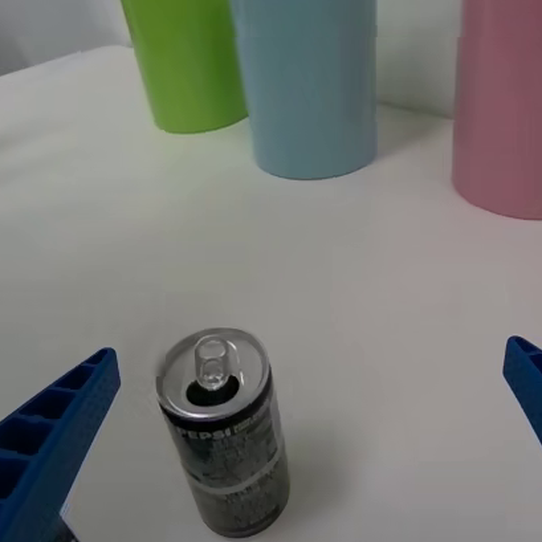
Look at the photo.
the can width estimate - 2 inches
